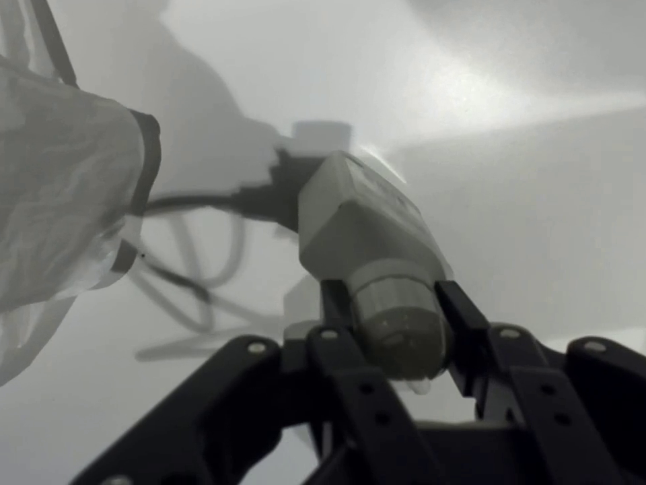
1. How much further away from here is the white bottle @ (370, 222) than the cap @ (400, 330) in cm? Use a full sentence.
The white bottle @ (370, 222) sits deeper in the scene than the cap @ (400, 330), by 2.8 centimetres.
2. How much further away from here is the spot at pixel (532, 112) than the spot at pixel (19, 224) in cm? Use a full sentence.
The spot at pixel (532, 112) sits deeper in the scene than the spot at pixel (19, 224), by 4.1 centimetres.
3. How much further away from here is the spot at pixel (157, 271) than the spot at pixel (48, 129) in cm? Use a full sentence.
The spot at pixel (157, 271) sits deeper in the scene than the spot at pixel (48, 129), by 7.0 centimetres.
4. How much further away from here is the spot at pixel (626, 194) than the spot at pixel (373, 356) in cm? Use a full sentence.
The spot at pixel (626, 194) sits deeper in the scene than the spot at pixel (373, 356), by 11.9 centimetres.
5. What depth does the camera see the spot at pixel (276, 335) at in cm? Use a full sentence.
The range from the camera to the spot at pixel (276, 335) is 28.9 centimetres.
6. how far is it the cap @ (400, 330) to the spot at pixel (276, 335)
Give it in cm. Use a full sentence.
Taking depth into account, the cap @ (400, 330) and the spot at pixel (276, 335) are 15.8 centimetres apart.
7. Not the pixel distance, the real one: how far is the spot at pixel (157, 271) from the white bottle @ (370, 222) in cm? Use a full sentence.
The distance separating the spot at pixel (157, 271) and the white bottle @ (370, 222) is roughly 14.6 centimetres.
